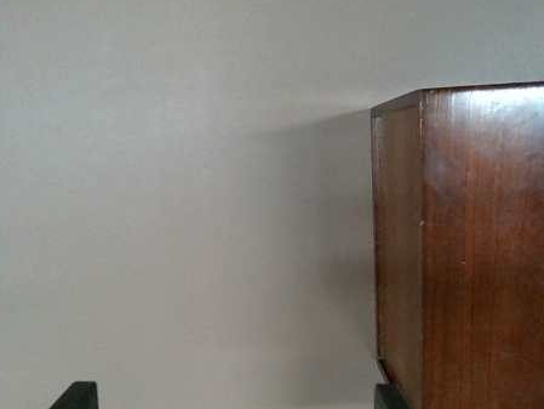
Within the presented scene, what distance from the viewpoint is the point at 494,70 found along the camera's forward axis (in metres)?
0.60

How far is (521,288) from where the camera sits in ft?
1.37

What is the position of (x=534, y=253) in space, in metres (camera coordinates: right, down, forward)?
(0.232, 0.043, 0.414)

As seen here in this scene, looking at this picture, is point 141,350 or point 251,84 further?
point 141,350

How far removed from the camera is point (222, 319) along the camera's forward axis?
2.108ft

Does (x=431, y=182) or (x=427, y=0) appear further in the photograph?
(x=427, y=0)

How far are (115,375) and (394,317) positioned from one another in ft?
1.31

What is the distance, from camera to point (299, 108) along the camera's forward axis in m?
0.61

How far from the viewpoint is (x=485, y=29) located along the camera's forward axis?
596 millimetres

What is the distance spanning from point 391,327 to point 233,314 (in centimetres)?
21.6

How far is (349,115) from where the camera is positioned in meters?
0.61

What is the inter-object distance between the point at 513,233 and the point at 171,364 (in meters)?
0.47

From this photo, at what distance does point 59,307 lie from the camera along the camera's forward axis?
25.29 inches

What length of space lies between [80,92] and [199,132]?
0.529 feet

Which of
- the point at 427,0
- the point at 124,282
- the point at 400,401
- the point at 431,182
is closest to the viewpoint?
the point at 400,401

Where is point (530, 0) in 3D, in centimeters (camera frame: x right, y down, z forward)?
(31.7, -25.0, 59.2)

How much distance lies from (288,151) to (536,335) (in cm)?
34.7

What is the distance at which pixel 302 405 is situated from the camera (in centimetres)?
65.7

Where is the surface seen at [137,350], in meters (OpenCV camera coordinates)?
(-0.190, 0.206, 0.649)

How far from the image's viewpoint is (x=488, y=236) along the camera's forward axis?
0.41 m

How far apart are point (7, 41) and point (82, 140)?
15.2 cm

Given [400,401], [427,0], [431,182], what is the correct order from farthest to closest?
[427,0]
[431,182]
[400,401]

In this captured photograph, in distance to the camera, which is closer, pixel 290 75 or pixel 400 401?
pixel 400 401
